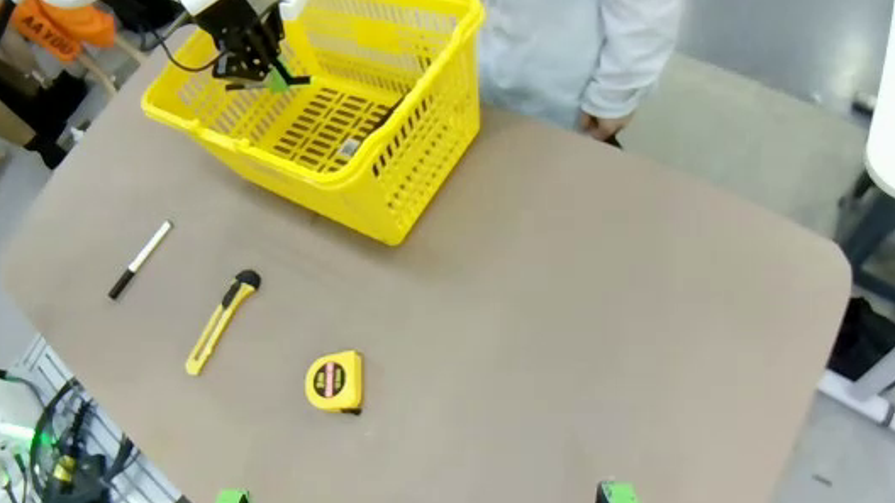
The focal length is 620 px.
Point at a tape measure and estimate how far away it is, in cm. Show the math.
Position in the image: (334, 376)
Endpoints: (333, 354), (333, 410)
Span in the image = 410 - 354 = 56 px
True span: about 5.8 cm
Distance from the camera = focal length * true span / span in the image = 620 * 5.8 / 56 = 64.2 cm
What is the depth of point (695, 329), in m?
0.569
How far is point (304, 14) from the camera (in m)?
0.737
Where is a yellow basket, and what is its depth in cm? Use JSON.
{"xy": [331, 129], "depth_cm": 79.3}
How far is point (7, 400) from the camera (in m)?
0.867
